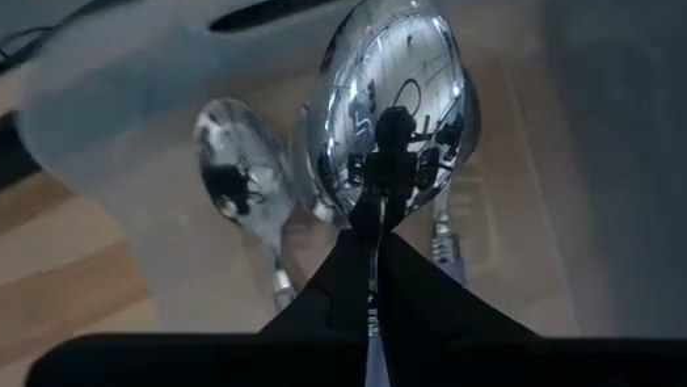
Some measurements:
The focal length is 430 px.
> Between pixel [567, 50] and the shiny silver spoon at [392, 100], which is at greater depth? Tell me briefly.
The more distant is pixel [567, 50].
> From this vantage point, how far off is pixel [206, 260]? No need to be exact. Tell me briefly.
The depth is 0.17 m.
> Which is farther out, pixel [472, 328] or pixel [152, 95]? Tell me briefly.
The farther one is pixel [152, 95].
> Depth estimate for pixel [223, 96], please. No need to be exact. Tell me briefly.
That's 0.16 m.
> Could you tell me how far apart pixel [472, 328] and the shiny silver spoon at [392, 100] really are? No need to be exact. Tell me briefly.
0.05 m
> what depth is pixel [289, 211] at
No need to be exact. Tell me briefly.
About 0.16 m from the camera.
